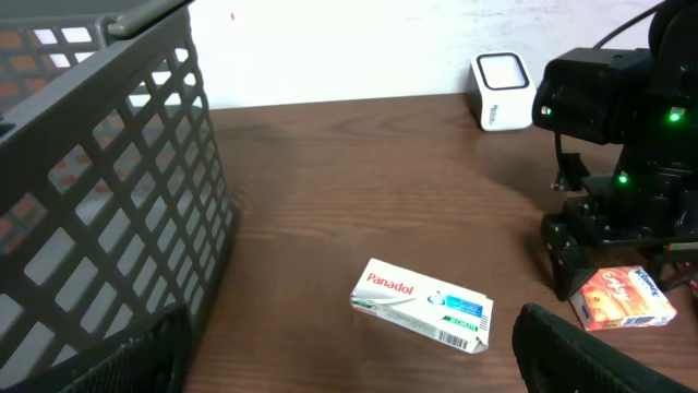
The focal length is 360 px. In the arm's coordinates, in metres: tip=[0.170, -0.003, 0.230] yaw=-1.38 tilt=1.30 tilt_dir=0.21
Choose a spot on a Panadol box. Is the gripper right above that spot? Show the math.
Panadol box: at (444, 311)
Spot straight below the gripper: below the picture
Gap right in the picture ~ 0.074 m
Gap up in the picture ~ 0.126 m
Picture right, in the arm's axes = (cos(yaw), sin(yaw)) = (cos(-1.38), sin(-1.38)) = (0.190, -0.982)
Picture up, in the arm's axes = (-sin(yaw), cos(yaw)) = (0.982, 0.190)
Move = gap right * picture right + gap up * picture up = 0.074 * (0.190, -0.982) + 0.126 * (0.982, 0.190) = (0.138, -0.049) m
New position = tip + move = (0.170, -0.003) + (0.138, -0.049) = (0.308, -0.052) m
Length of the move = sqrt(0.138**2 + (-0.049)**2) = 0.146 m
Lined up (within 0.02 m)? 0.146 >= 0.02, so no
